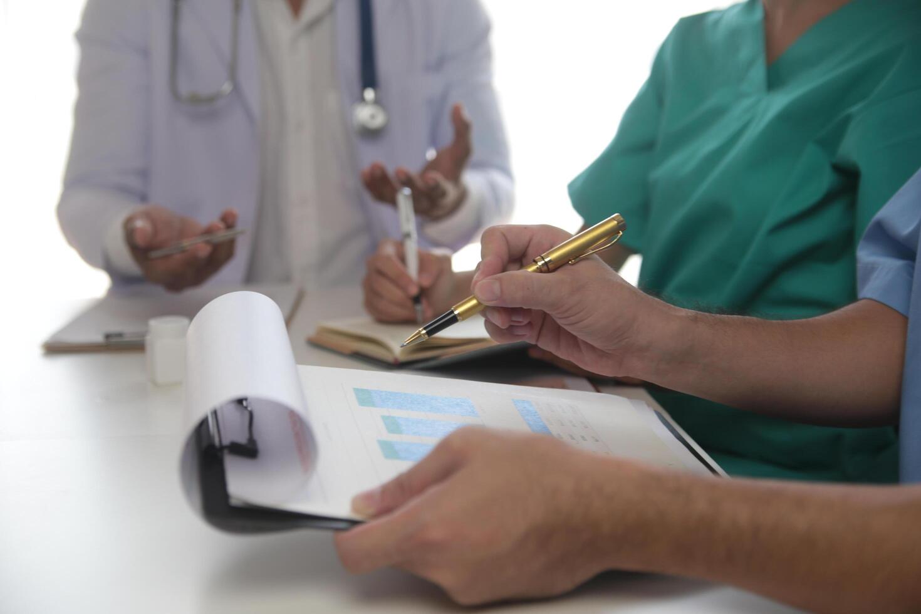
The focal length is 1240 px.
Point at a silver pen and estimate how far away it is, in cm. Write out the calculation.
Location: (410, 243)
Endpoints: (403, 188), (420, 323)
Size in pixels = sqrt((420 - 403)^2 + (323 - 188)^2) = 136 px
Real size: about 11.0 cm
Distance from the camera = focal length * real size / size in pixels = 1240 * 11.0 / 136 = 100.3 cm
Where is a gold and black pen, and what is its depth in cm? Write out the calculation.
Location: (538, 265)
Endpoints: (400, 346), (624, 223)
Size in pixels = sqrt((624 - 400)^2 + (346 - 223)^2) = 256 px
Real size: about 15.1 cm
Distance from the camera = focal length * real size / size in pixels = 1240 * 15.1 / 256 = 73.1 cm
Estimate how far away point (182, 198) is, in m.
1.346
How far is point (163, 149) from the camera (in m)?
1.331
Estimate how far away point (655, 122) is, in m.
1.031
